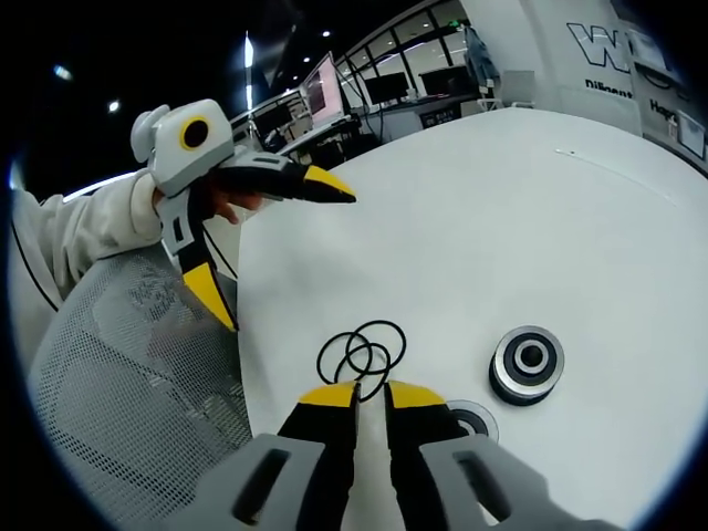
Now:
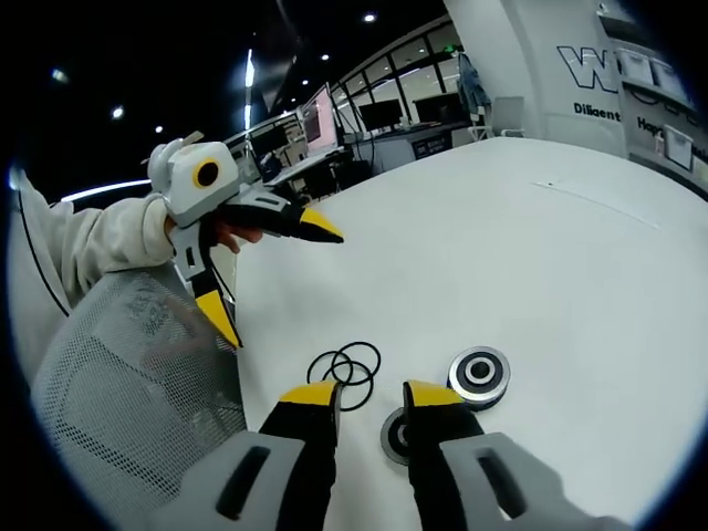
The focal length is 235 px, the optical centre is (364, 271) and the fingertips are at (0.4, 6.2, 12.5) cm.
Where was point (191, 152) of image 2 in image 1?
[178, 113]
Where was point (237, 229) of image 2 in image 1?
[233, 196]
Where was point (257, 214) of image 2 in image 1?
[254, 175]
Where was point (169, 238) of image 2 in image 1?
[157, 212]
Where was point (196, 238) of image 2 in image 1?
[185, 207]
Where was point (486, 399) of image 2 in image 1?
[539, 393]
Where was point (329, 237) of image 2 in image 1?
[339, 196]
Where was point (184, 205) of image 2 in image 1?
[170, 171]
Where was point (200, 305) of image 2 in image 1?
[187, 282]
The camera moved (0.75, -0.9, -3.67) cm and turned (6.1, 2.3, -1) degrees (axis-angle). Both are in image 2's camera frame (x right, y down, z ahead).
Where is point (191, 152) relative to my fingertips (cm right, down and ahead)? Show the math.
Same point in image 1: (178, 113)
Lens distortion: too large to triangulate
Depth by eye ≈ 14.7 cm
Right of the camera ≈ -15.5 cm
Down from the camera ≈ -10.7 cm
Offset = (right, down, depth) - fingertips = (-15.5, -10.7, 14.7) - (0.4, 6.2, 12.5) = (-15.9, -16.9, 2.2) cm
Between the fingers? no
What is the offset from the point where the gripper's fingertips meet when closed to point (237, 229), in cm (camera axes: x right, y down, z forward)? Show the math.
Same point in image 1: (233, 196)
Lens distortion: too large to triangulate
Depth by eye ≈ 23.8 cm
Right of the camera ≈ -14.6 cm
Down from the camera ≈ -4.9 cm
Offset = (right, down, depth) - fingertips = (-14.6, -4.9, 23.8) - (0.4, 6.2, 12.5) = (-15.0, -11.1, 11.3) cm
Between the fingers? no
